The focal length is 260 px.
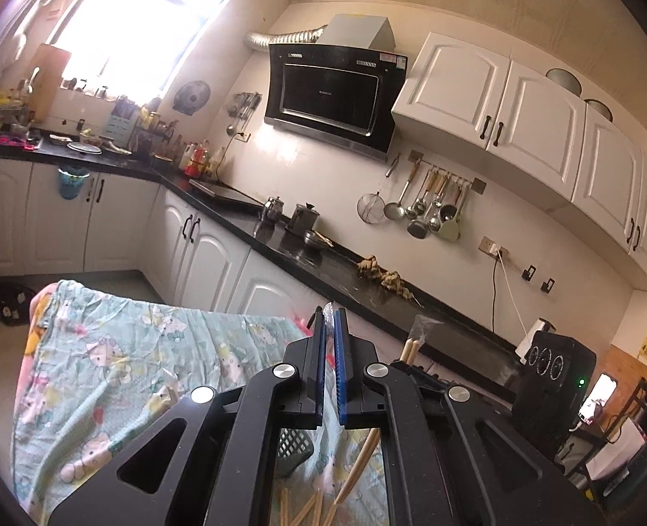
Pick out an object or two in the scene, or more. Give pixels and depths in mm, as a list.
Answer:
- cartoon-print cloth (128, 362): 368 mm

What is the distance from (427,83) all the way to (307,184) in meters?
0.89

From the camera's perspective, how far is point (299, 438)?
1.054ft

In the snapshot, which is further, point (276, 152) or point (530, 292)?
point (276, 152)

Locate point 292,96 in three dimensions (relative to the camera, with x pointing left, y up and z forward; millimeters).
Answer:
(190, 1013, 1347)

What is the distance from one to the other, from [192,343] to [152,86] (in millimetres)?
1852

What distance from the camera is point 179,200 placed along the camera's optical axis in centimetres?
118.4

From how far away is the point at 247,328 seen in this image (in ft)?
2.27

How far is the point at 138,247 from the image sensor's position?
1318 mm

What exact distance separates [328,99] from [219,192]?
2.558ft

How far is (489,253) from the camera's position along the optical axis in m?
1.11

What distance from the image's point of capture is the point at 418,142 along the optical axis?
118.6cm

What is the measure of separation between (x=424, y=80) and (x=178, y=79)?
1682 millimetres

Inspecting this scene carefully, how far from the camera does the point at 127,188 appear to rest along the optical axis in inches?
42.29

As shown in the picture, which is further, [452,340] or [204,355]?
[452,340]

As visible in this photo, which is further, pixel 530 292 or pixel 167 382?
pixel 530 292

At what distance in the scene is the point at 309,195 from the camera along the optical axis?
1.49 metres

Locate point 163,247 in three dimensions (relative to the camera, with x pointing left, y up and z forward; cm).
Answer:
(89.5, 8.6, 125.9)
